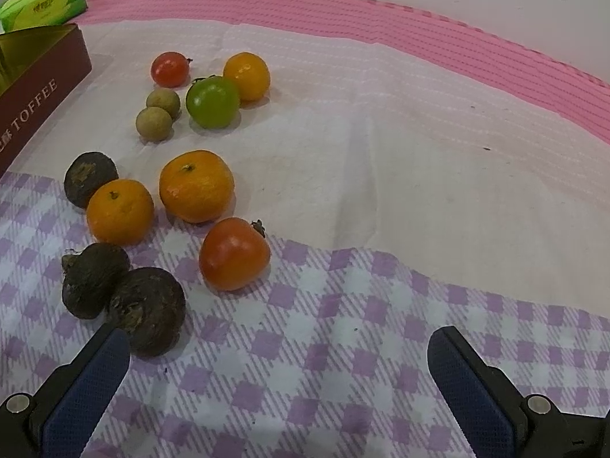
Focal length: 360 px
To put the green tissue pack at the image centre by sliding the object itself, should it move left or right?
right
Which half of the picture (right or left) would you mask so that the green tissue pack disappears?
left
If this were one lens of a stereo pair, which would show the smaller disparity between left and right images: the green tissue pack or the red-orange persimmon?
the green tissue pack
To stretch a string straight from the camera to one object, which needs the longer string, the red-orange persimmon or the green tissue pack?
the green tissue pack
